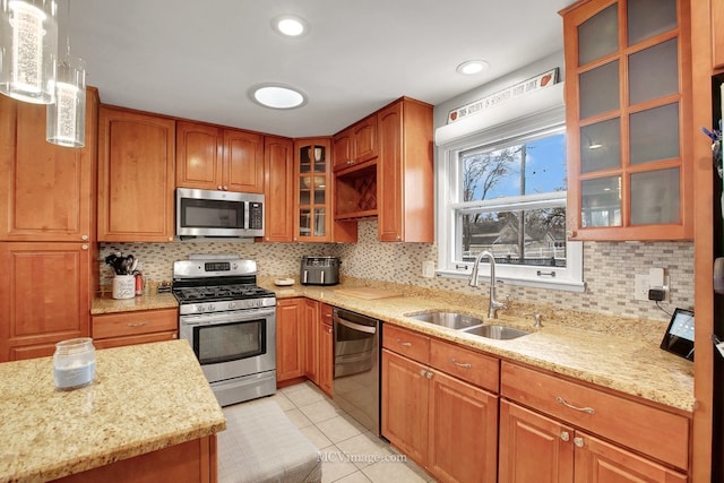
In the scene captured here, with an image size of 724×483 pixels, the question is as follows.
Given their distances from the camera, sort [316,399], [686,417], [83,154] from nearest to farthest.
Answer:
1. [686,417]
2. [83,154]
3. [316,399]

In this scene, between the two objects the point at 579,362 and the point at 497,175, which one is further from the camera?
the point at 497,175

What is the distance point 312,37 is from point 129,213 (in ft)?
6.66

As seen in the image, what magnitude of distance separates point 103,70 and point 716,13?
9.41ft

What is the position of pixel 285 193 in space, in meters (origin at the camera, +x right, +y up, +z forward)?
(-0.77, 0.48, 3.53)

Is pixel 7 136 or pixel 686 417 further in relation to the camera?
pixel 7 136

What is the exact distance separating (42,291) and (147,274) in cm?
90

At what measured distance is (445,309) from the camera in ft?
7.95

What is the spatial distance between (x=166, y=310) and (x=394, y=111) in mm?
2253

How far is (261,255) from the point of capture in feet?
12.2

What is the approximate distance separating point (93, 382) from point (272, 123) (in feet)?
8.13

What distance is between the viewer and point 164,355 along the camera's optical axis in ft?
4.80

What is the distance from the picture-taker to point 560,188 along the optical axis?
2078 millimetres

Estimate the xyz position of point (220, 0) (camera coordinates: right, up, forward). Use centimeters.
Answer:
(-62, 104, 153)

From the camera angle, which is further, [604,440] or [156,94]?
[156,94]

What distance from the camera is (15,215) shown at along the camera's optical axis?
85.4 inches

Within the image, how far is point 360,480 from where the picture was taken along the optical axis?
198cm

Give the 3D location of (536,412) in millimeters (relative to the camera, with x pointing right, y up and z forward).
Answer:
(715, -699, 1439)

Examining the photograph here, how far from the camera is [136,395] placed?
3.57ft

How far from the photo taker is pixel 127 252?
10.0 feet

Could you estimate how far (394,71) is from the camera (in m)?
2.17

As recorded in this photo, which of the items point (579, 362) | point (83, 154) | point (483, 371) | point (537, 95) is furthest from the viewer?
point (83, 154)

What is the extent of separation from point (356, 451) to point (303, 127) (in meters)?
2.63
